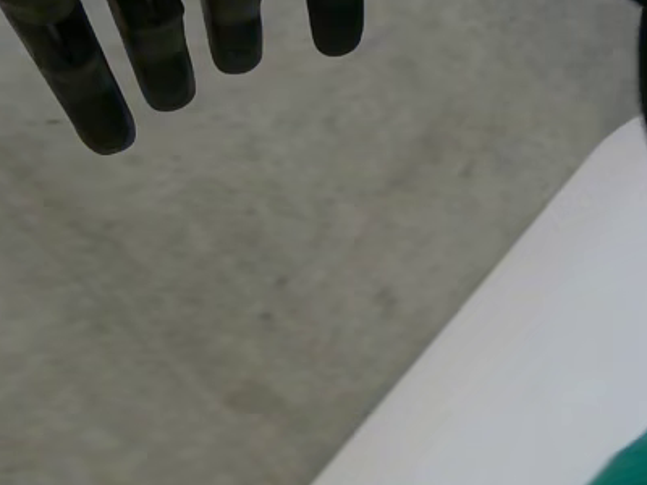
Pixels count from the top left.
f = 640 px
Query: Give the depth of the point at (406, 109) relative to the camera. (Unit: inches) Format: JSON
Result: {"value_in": 30.6}
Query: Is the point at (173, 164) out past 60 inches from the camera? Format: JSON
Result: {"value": false}
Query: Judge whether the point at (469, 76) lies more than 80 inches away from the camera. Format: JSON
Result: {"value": false}
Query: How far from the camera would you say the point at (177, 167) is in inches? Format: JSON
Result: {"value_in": 25.8}
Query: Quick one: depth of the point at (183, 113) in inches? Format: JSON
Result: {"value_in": 26.5}
